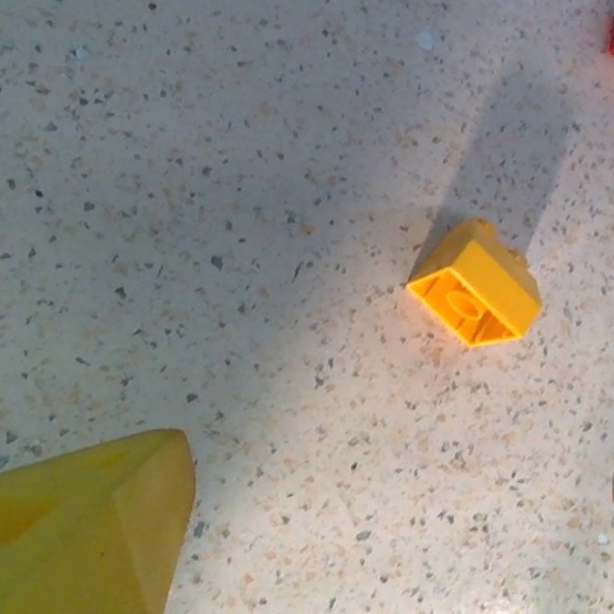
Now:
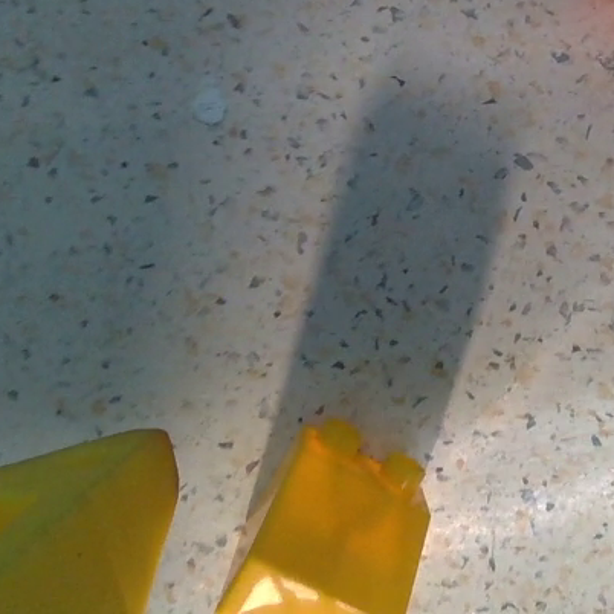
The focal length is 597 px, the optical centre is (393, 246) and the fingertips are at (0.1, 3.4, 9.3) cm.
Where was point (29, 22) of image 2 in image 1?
out of view
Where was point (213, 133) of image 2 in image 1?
[425, 55]
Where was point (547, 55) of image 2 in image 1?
[590, 81]
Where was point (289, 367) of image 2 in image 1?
[446, 192]
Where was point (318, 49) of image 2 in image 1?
[484, 35]
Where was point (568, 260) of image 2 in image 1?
[595, 184]
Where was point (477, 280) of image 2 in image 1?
[550, 179]
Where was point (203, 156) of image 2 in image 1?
[418, 64]
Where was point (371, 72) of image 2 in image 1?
[508, 56]
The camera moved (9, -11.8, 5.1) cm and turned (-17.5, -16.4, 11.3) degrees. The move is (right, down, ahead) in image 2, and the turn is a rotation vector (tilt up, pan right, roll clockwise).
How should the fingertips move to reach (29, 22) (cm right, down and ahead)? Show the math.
Match in image 1: out of view, so can't triangulate
Estimated depth ≈ 12.9 cm
Right of the camera = (x − centre x) × depth ÷ focal length = (29 − 393) × 12.9 ÷ 597 = -7.9 cm
Down from the camera = (y − centre y) × depth ÷ focal length = (22 − 246) × 12.9 ÷ 597 = -4.8 cm
Offset = (right, down, depth) − fingertips = (-7.9, -4.8, 12.9) − (0.1, 3.4, 9.3) = (-8.0, -8.2, 3.6) cm
Would closing now pinch that exact spot? no
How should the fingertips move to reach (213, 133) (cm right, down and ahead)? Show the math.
Match in image 1: (425, 55)
Lens distortion: small
With the camera's turn undone = (425, 55) rotated by (17.5, 16.4, -11.3) degrees = (556, -217)
Parallax in y = -217 − 133 = -350 px
Pixels from centre = -217 − 246 = -463 px
Depth = (focal length × move down − pixels from centre × move ahead) ÷ parallax = (597 × (-11.8) − (-463) × 5.1) ÷ (-350) = (-7044.6 − (-2361.3)) ÷ (-350) = -4683.3 ÷ (-350) = 13.4 cm
Right of the camera = (x − centre x) × depth ÷ focal length = (213 − 393) × 13.4 ÷ 597 = -4.0 cm
Down from the camera = (y − centre y) × depth ÷ focal length = (133 − 246) × 13.4 ÷ 597 = -2.5 cm
Offset = (right, down, depth) − fingertips = (-4.0, -2.5, 13.4) − (0.1, 3.4, 9.3) = (-4.1, -5.9, 4.1) cm
Would closing now pinch that exact spot? no
